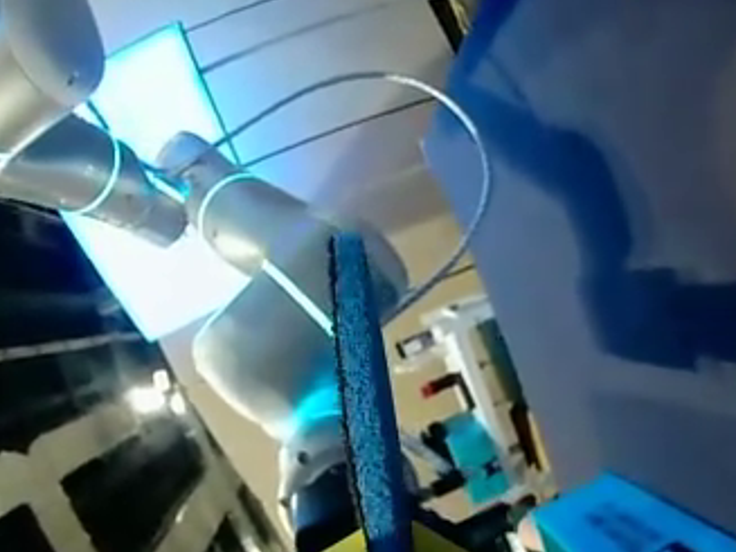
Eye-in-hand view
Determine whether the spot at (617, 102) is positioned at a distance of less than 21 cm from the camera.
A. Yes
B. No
B
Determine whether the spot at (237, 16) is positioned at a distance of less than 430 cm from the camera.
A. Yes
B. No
A
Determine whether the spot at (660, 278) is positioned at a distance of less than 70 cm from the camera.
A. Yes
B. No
A
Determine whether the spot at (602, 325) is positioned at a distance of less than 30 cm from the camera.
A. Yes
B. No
B
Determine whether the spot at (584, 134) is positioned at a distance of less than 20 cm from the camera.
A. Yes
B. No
B
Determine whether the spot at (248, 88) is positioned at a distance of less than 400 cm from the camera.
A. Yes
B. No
A
